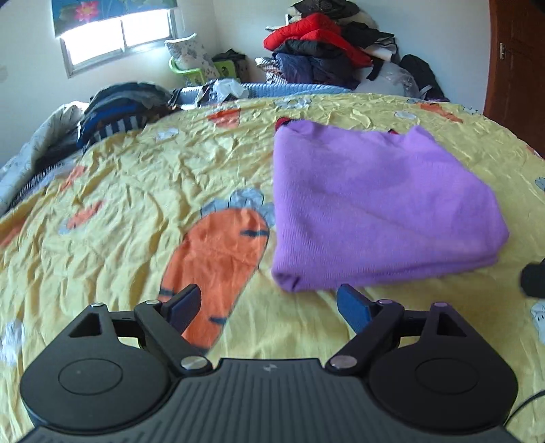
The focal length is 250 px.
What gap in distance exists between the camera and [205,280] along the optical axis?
21.8 centimetres

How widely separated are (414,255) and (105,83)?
2.303 meters

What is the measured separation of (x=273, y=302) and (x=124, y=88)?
0.738 m

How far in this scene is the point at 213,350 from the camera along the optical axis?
0.559ft

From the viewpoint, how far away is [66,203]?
358 millimetres

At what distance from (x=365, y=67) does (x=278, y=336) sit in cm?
175.5

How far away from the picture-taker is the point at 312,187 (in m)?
0.242

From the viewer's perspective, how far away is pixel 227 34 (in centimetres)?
216.0

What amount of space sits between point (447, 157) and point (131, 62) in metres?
2.371

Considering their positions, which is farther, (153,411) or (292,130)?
(292,130)

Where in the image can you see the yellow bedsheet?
[102, 211]

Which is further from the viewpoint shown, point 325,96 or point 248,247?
point 325,96

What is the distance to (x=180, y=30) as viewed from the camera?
182.6cm

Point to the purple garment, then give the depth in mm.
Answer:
[375, 211], 223 mm

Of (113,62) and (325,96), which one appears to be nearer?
(325,96)

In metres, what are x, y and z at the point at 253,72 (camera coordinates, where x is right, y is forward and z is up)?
(-0.168, 2.263, 1.572)

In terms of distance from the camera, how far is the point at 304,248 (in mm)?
192

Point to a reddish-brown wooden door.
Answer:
[517,58]

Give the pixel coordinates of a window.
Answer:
(118,37)

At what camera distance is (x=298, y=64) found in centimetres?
128.0

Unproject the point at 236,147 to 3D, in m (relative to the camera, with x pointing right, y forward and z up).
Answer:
(-0.055, 0.413, 0.133)
